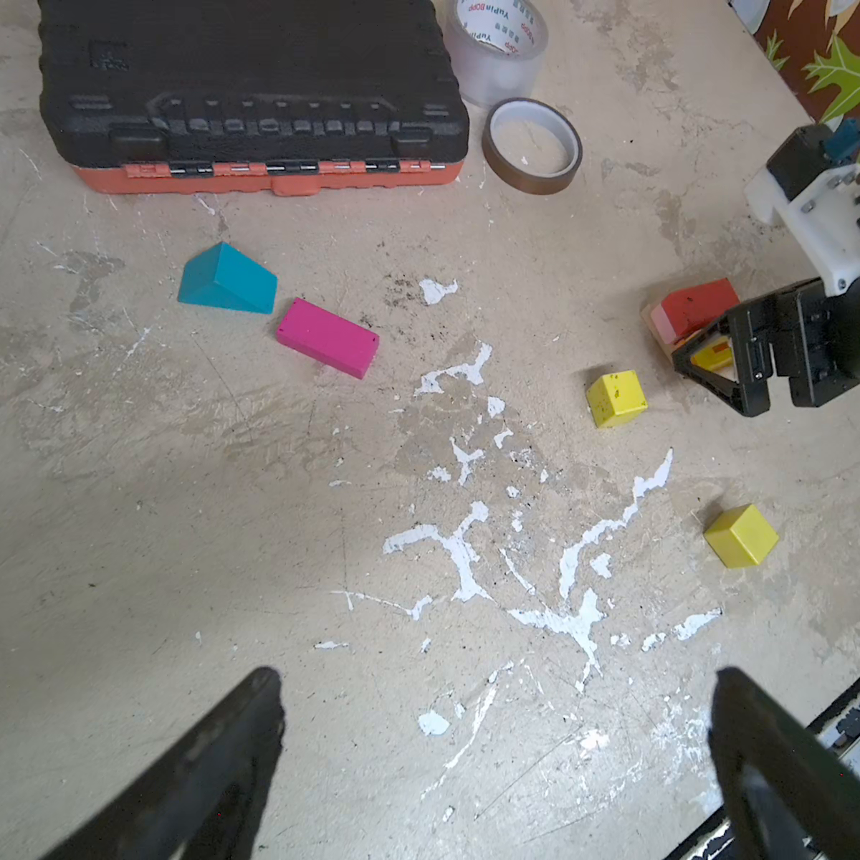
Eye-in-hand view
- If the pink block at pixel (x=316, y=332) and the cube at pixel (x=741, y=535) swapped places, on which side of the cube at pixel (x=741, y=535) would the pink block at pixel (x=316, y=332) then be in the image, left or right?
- right
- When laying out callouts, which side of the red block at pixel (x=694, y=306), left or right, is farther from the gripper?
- right
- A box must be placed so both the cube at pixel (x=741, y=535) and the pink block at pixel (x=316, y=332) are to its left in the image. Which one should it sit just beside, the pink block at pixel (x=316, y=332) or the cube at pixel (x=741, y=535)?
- the cube
